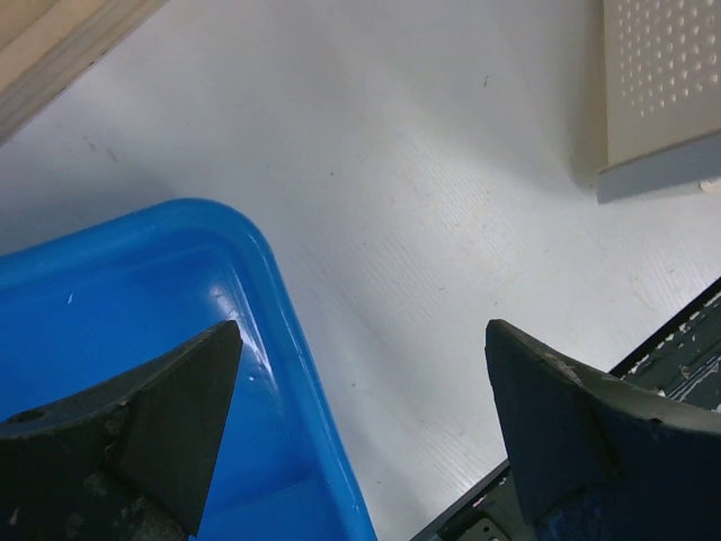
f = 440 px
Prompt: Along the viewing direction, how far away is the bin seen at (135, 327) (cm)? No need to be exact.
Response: 34 cm.

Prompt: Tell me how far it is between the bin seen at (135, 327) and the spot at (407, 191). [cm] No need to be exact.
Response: Around 24 cm.

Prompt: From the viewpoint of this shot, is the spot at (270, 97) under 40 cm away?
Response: yes

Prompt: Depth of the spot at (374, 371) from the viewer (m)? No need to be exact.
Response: About 0.40 m from the camera.

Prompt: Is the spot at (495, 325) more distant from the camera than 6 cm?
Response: yes

